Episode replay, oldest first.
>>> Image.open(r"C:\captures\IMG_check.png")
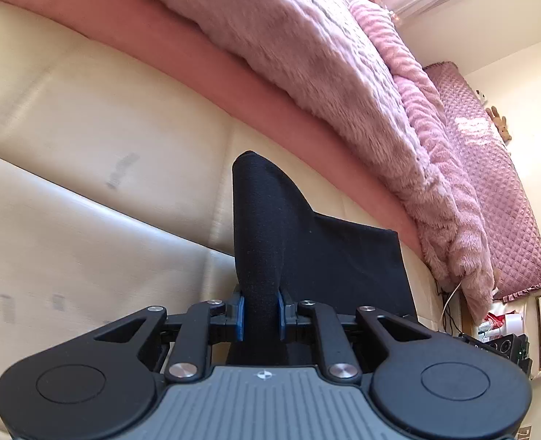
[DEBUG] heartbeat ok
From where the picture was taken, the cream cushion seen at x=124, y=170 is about 0.179 m away.
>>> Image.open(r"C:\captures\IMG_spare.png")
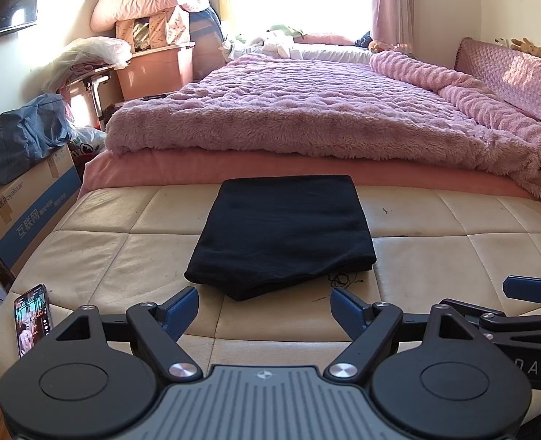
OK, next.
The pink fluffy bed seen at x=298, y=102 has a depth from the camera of 0.618 m.
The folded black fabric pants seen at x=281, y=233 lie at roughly 0.382 m from the camera.
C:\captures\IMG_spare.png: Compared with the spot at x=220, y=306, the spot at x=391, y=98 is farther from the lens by 0.570 m.
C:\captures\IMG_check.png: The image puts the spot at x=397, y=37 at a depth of 1.186 m.
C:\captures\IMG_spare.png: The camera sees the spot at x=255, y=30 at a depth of 2.104 m.
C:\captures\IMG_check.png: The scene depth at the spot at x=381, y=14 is 1.211 m.
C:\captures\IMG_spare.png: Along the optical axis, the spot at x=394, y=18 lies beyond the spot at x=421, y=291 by 1.340 m.
